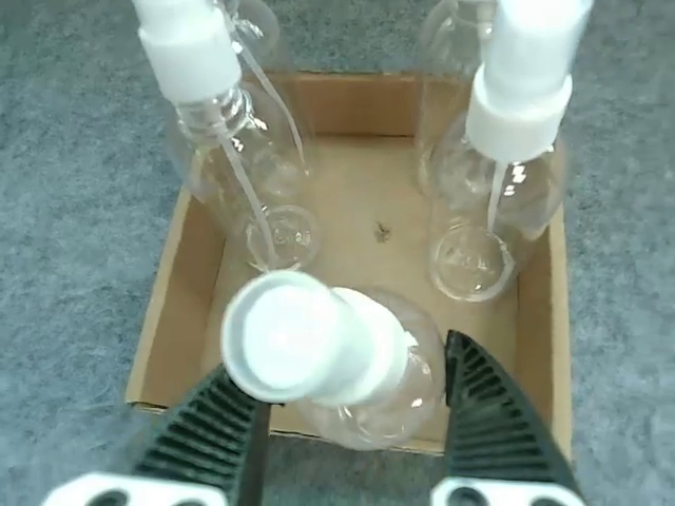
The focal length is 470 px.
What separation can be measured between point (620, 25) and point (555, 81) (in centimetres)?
20.8

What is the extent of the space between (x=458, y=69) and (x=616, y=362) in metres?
0.133

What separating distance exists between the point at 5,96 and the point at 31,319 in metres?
0.154

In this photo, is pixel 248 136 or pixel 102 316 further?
pixel 102 316

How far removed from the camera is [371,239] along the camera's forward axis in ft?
0.744

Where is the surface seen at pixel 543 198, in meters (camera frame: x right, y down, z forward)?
(0.057, -0.016, 0.140)

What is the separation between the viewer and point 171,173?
0.841ft

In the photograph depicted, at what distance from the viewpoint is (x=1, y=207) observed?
26.1 centimetres

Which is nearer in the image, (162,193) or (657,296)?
(657,296)

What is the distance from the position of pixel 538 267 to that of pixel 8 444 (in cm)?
24.0

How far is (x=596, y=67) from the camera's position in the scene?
250mm

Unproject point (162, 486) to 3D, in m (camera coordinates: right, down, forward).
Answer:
(-0.027, 0.034, 0.069)

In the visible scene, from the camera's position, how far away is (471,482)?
0.078 m

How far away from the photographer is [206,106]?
135 millimetres

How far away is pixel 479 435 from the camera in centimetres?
8.8

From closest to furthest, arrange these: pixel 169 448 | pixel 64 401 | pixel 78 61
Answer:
pixel 169 448, pixel 64 401, pixel 78 61

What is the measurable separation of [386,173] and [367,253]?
44 mm

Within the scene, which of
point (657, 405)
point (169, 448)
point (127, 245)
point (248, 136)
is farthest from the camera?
point (127, 245)

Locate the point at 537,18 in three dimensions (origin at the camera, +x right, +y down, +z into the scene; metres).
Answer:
(0.036, -0.045, 0.090)

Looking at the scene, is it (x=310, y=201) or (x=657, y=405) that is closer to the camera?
(x=657, y=405)

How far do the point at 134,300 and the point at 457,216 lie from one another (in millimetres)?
162

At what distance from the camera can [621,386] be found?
0.628ft

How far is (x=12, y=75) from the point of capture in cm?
29.9
